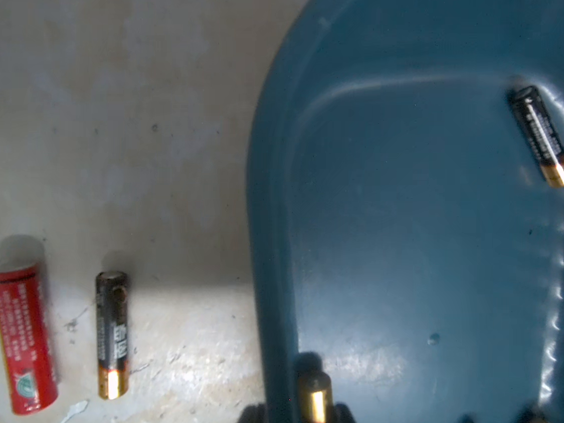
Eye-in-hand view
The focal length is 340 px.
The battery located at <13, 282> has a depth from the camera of 10.6 cm.
